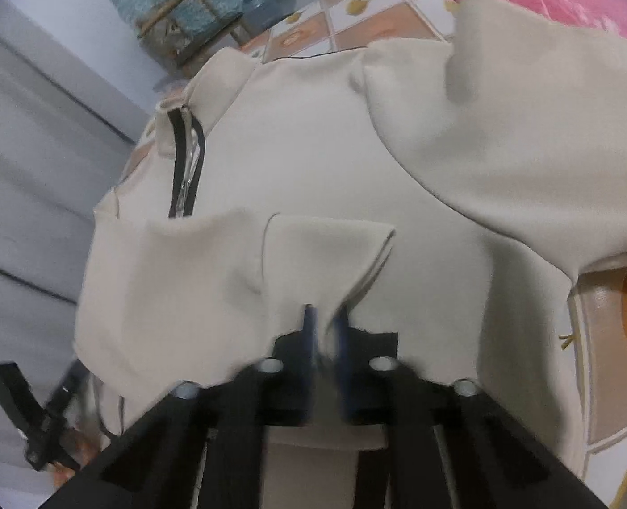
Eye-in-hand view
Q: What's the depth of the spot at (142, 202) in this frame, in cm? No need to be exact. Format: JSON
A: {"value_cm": 31}
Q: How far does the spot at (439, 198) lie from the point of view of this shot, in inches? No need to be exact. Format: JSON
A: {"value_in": 5}
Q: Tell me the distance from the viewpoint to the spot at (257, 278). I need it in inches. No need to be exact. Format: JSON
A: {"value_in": 6}
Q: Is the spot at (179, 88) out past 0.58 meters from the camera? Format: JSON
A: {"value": true}
